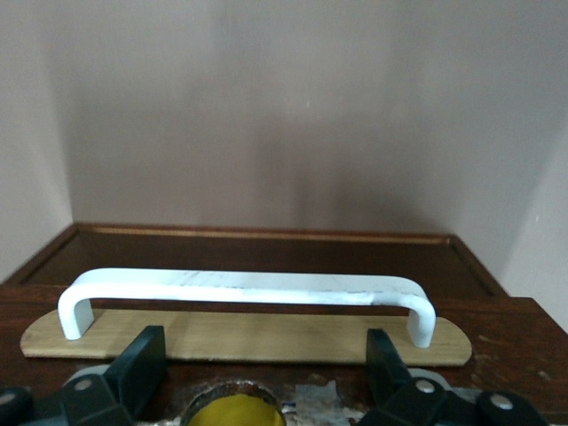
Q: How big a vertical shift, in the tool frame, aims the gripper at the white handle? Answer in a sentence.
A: According to the wrist camera, the white handle sits relative to the claw's center line at 4 centimeters up.
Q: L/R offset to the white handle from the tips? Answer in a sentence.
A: The lateral shift required before the jaws line up with the white handle is 6 centimeters to the left.
